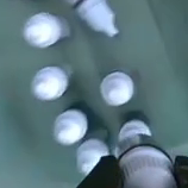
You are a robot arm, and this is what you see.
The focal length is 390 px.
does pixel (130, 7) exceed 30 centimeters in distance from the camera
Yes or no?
no
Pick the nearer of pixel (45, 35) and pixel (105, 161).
pixel (105, 161)
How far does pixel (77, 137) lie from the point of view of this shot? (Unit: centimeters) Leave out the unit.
21.6
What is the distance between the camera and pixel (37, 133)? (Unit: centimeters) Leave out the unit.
25.6
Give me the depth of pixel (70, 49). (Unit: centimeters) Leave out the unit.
24.4
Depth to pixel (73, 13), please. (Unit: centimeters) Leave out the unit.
24.0
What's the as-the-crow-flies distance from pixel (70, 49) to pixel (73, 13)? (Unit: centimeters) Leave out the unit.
2.2
